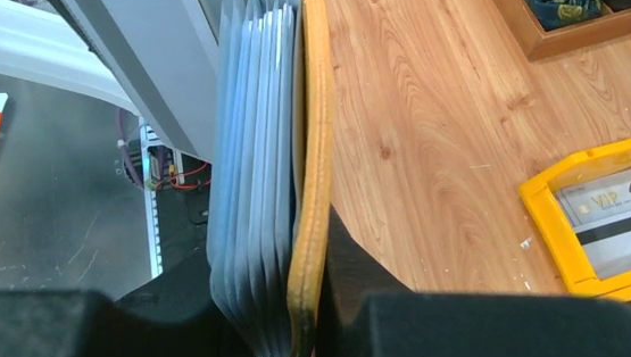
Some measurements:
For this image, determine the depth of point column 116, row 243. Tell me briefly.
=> 53.7 centimeters or so.
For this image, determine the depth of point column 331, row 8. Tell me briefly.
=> Looks like 64.1 centimeters.
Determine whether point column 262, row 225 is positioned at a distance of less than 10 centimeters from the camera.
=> Yes
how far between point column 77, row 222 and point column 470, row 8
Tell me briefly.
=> My estimate is 54.5 centimeters.
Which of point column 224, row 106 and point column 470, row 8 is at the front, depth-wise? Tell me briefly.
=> Point column 224, row 106 is in front.
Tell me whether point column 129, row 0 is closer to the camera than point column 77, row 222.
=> Yes
